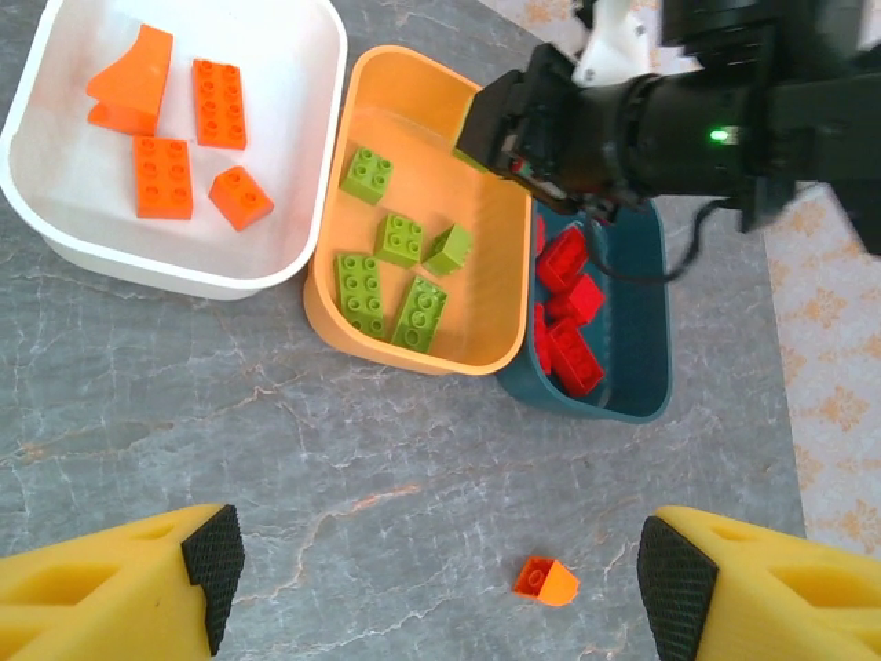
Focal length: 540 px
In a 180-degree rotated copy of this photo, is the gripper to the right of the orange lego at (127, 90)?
no

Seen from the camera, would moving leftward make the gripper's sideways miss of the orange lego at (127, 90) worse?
no

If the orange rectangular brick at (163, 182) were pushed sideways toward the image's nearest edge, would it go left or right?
left

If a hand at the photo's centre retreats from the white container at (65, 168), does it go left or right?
right

